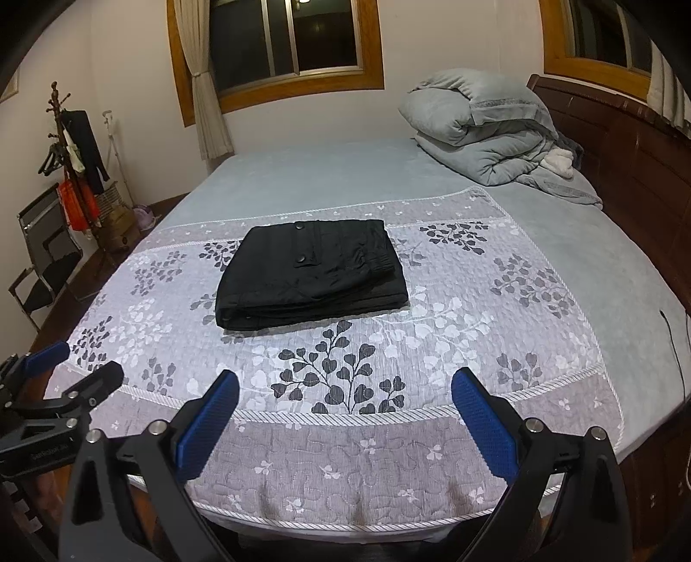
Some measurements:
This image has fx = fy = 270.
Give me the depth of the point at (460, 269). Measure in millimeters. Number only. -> 502
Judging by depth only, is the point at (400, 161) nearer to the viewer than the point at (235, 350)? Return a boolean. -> False
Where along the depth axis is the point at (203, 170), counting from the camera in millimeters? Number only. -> 1979
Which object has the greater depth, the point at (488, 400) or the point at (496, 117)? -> point at (496, 117)
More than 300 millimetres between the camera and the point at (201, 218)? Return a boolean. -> True
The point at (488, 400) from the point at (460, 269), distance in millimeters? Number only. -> 463
